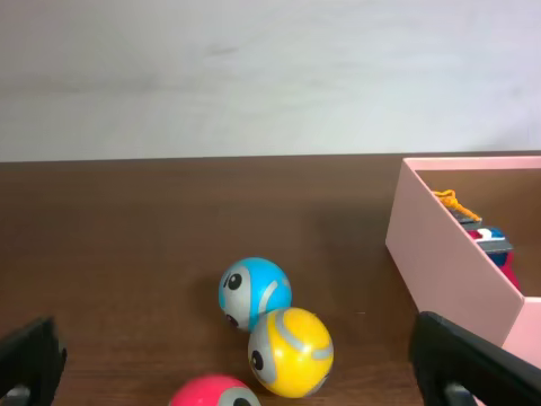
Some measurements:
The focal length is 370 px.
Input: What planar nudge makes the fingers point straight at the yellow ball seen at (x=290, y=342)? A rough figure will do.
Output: Go 0.03 meters right and 0.11 meters down.
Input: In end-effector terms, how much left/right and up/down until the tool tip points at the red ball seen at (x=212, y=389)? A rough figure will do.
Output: That's 0.01 meters left and 0.11 meters down.
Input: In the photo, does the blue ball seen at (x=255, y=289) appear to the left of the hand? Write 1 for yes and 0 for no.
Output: 0
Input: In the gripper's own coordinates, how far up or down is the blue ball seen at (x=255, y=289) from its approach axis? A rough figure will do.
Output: The gripper should go 0.11 meters down.
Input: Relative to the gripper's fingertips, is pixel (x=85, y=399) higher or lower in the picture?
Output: In the picture, pixel (x=85, y=399) appears lower than the gripper's fingertips.
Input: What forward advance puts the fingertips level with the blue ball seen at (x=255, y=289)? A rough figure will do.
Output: Around 0.15 meters to go.
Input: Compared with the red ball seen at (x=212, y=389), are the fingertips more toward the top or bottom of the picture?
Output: The fingertips are nearer the top of the picture than the red ball seen at (x=212, y=389).
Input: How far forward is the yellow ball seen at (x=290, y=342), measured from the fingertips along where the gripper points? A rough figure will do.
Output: 0.10 meters or so.
